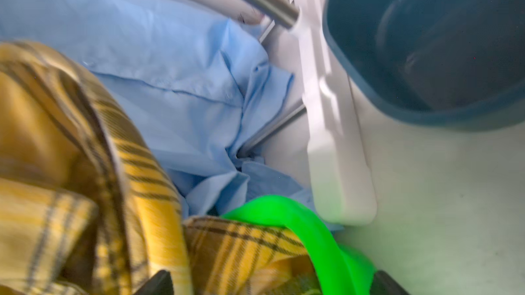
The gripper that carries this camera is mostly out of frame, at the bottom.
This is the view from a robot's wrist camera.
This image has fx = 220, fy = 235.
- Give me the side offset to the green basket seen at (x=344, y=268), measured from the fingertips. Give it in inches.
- Looks like 1.4 inches to the right.
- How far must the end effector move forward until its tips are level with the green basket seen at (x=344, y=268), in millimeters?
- I'd say 8 millimeters.
